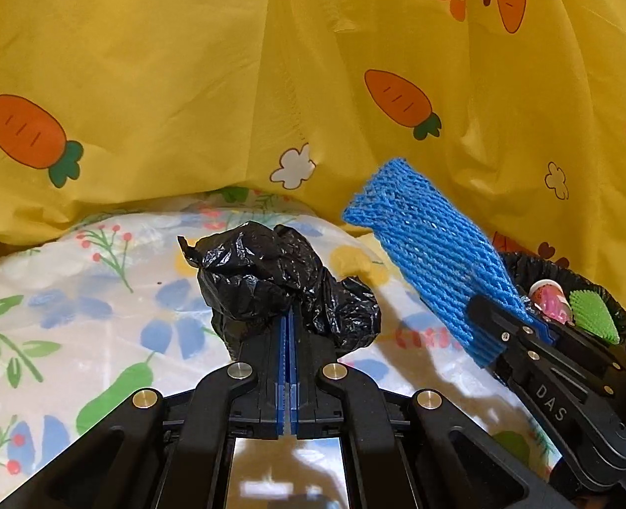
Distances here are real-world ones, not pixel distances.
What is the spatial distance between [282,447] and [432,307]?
0.456 ft

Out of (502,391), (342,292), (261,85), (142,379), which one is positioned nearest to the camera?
(342,292)

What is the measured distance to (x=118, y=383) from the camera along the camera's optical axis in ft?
0.599

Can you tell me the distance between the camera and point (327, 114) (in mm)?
396

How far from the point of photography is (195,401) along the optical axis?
2.60 inches

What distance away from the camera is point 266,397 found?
0.075m

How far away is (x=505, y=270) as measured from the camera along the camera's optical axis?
16.3 cm

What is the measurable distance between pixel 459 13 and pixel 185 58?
0.353 meters

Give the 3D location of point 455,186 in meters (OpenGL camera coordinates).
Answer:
(0.262, 0.119, -0.497)

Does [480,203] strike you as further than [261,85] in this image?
Yes

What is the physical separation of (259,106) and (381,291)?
245mm

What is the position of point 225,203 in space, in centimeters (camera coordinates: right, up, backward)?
(-12.0, 7.0, -40.1)

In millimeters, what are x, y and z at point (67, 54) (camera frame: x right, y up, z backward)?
(-266, 218, -192)

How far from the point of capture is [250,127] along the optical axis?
11.91 inches

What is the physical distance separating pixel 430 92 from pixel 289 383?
0.484 metres

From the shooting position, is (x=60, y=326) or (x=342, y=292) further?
(x=60, y=326)

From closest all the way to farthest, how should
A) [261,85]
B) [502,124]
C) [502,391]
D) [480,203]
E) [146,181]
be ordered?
1. [502,391]
2. [261,85]
3. [146,181]
4. [502,124]
5. [480,203]

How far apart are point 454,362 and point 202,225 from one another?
0.328 meters

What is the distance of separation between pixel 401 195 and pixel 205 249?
6.46 inches

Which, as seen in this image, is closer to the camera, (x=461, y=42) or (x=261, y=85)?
(x=261, y=85)

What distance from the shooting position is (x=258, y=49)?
24.2 cm

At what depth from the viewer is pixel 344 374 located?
0.262 feet

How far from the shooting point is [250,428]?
2.67 inches
